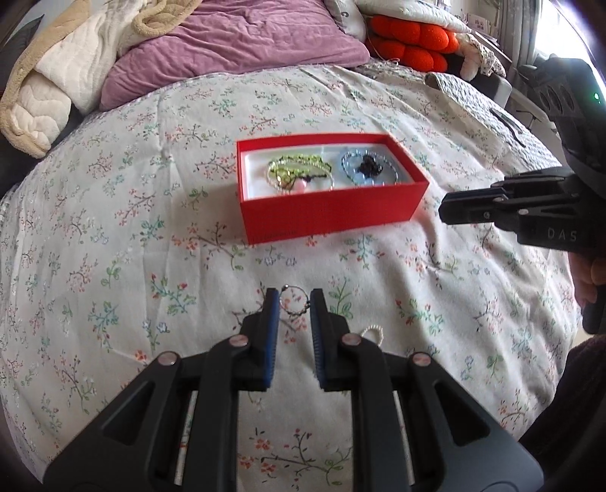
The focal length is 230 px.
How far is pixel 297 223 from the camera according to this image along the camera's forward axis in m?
0.202

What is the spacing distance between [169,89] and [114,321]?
462mm

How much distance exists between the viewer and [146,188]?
9.60 inches

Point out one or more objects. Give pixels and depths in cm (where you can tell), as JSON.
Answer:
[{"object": "orange cushion", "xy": [413, 42]}, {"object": "thin wire ring", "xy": [294, 301]}, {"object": "floral bedspread", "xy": [114, 227], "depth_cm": 21.3}, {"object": "cream quilted blanket", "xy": [49, 87]}]

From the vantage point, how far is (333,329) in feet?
0.282

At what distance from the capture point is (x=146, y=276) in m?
0.182

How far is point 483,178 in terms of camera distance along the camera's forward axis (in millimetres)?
279

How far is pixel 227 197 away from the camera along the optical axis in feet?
0.816

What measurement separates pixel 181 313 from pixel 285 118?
312 mm

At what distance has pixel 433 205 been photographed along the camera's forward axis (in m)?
0.239

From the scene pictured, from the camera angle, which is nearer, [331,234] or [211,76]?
[331,234]

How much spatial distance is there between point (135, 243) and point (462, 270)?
1.109 feet

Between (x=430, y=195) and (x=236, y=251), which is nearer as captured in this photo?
(x=236, y=251)

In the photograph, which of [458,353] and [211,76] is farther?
[211,76]

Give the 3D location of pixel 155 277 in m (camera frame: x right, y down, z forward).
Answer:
(-0.125, 0.036, 0.183)

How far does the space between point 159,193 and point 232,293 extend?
15.9 cm

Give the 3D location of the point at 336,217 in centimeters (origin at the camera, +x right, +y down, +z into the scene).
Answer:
(3.8, -1.9, 20.5)

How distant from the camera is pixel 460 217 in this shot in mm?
133
